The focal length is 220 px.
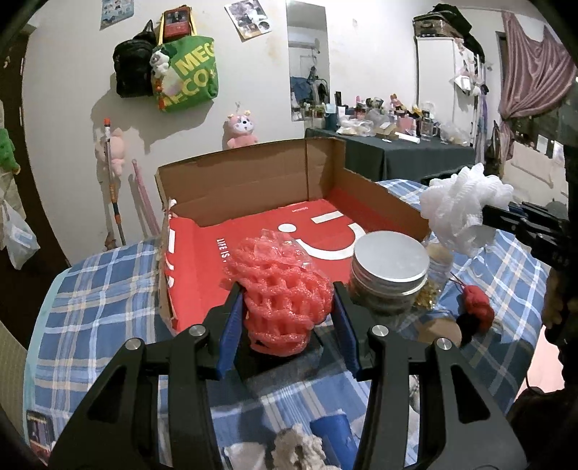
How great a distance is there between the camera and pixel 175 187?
0.350m

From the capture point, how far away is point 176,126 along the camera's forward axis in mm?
1004

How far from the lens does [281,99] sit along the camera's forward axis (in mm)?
1177

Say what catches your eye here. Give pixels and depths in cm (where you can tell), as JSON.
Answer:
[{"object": "blue plaid cloth", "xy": [94, 297]}, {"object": "pink foam net", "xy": [284, 290]}, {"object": "pouf", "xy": [464, 209], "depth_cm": 14.7}, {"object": "metal lid", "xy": [391, 268], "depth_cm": 13.1}, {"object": "open cardboard box", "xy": [252, 180], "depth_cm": 40.9}]

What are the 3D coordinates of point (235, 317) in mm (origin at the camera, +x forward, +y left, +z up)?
(88, 22, -37)

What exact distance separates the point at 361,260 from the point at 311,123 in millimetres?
1366

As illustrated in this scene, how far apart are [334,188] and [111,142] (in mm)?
1101

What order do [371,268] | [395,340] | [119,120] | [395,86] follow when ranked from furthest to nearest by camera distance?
[395,86] → [119,120] → [371,268] → [395,340]

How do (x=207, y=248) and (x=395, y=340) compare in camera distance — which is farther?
(x=207, y=248)

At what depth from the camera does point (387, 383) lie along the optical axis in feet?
0.162

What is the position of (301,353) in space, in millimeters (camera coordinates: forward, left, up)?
(145, -11, -90)

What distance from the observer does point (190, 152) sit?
110.9 cm

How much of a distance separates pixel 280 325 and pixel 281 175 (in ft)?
1.216

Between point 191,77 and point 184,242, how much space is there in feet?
2.978

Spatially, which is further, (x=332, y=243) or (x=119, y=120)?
(x=119, y=120)

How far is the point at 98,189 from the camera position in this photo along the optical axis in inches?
36.70

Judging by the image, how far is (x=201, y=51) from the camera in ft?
2.433

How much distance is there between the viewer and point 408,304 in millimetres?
138
